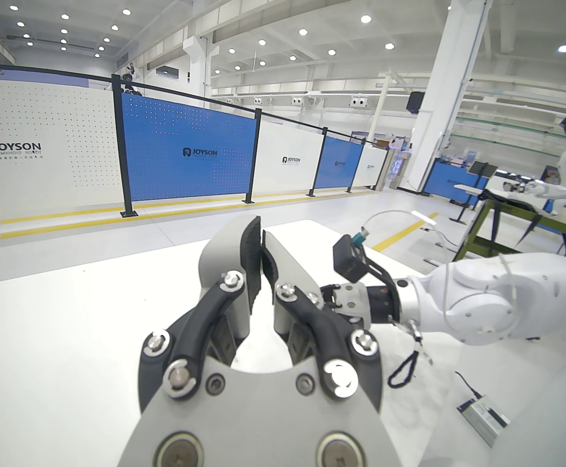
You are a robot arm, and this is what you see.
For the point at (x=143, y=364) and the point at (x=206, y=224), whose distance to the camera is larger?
point at (x=206, y=224)
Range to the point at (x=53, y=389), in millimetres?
227
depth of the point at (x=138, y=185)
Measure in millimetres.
1969
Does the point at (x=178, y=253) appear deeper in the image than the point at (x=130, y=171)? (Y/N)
N
